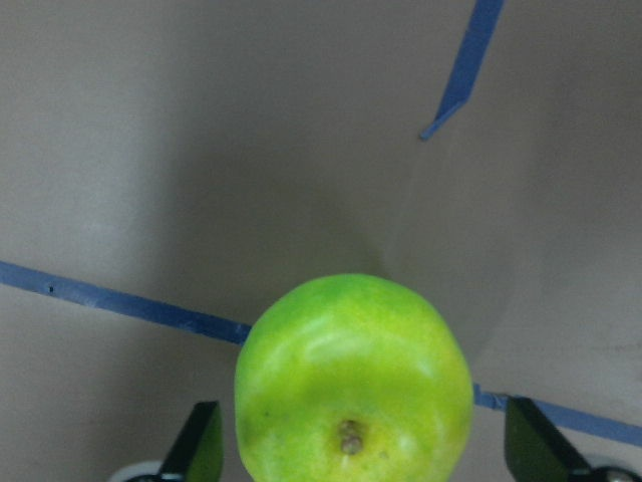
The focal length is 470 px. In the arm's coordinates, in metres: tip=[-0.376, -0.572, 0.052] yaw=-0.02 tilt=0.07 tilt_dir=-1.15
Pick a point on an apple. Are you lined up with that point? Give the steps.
Apple: pixel (353, 382)
Going straight down, the gripper lands at: (359, 409)
Gap right in the image ≈ -0.003 m
Gap up in the image ≈ 0.021 m
Image right, in the arm's axes = (cos(yaw), sin(yaw)) = (cos(-0.02), sin(-0.02)) = (1.000, -0.020)
Image up, in the arm's axes = (-sin(yaw), cos(yaw)) = (0.020, 1.000)
Move = gap right × image right + gap up × image up = -0.003 × (1.000, -0.020) + 0.021 × (0.020, 1.000) = (-0.003, 0.021) m
Goal = tip + move = (-0.376, -0.572) + (-0.003, 0.021) = (-0.379, -0.551) m
Distance to move = √((-0.003)² + 0.021²) = 0.021 m
Lined up (within 0.02 m)? 0.021 ≥ 0.02, so no
